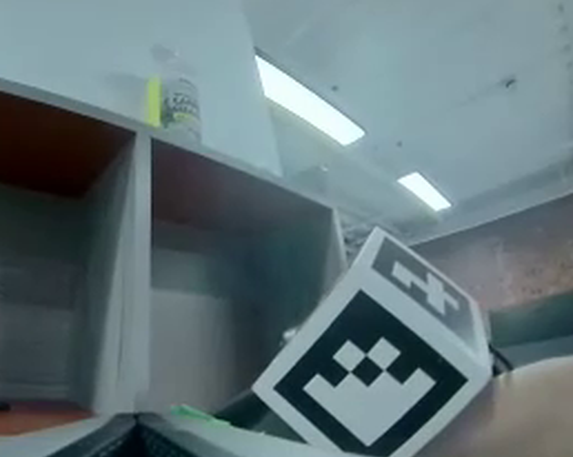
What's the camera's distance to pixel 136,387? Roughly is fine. around 17 cm
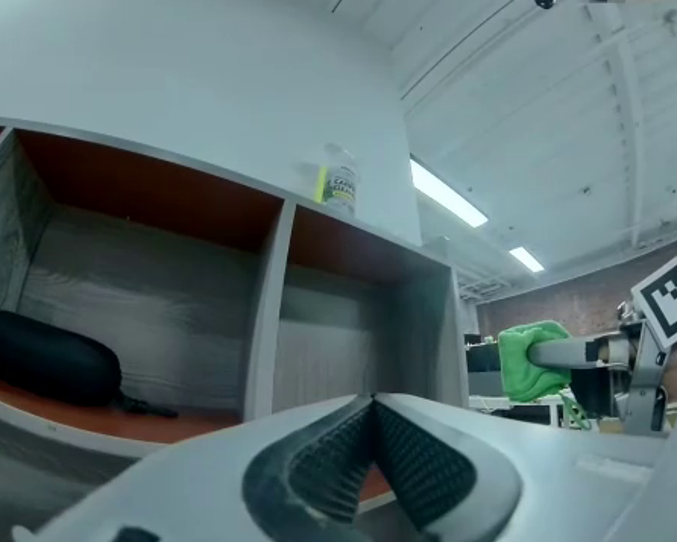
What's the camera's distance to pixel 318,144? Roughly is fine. around 46 cm
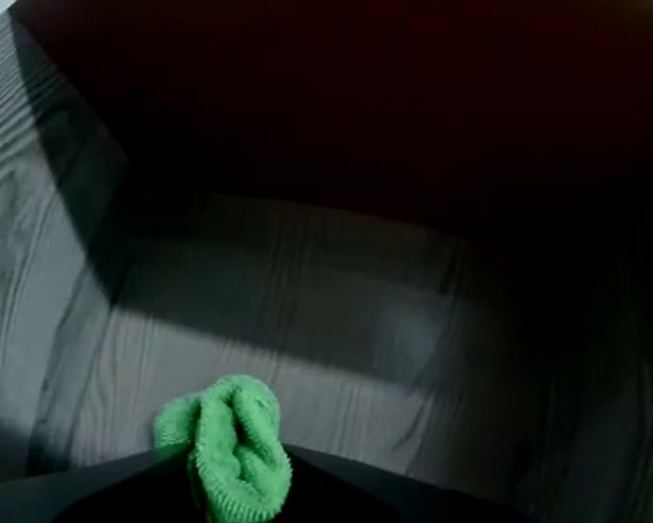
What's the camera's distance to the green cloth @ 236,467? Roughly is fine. around 6 cm
